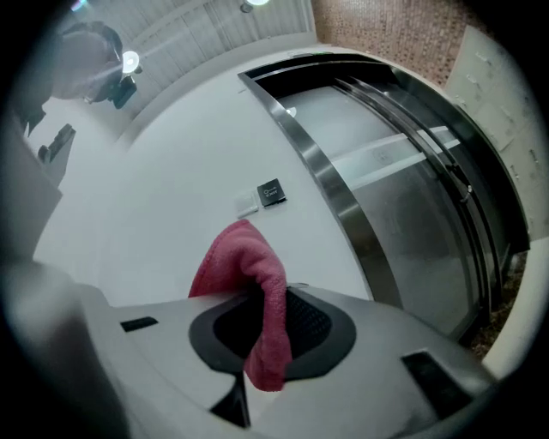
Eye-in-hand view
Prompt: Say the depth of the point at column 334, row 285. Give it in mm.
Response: Around 314 mm

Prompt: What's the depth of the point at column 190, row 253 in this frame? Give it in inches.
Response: Around 18.1 in

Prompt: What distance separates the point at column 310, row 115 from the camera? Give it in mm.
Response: Around 801 mm

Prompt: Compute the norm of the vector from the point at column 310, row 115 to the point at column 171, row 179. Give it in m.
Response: Around 1.048 m

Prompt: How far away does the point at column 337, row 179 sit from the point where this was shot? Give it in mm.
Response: Around 371 mm

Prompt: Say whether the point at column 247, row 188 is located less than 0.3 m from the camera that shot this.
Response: No

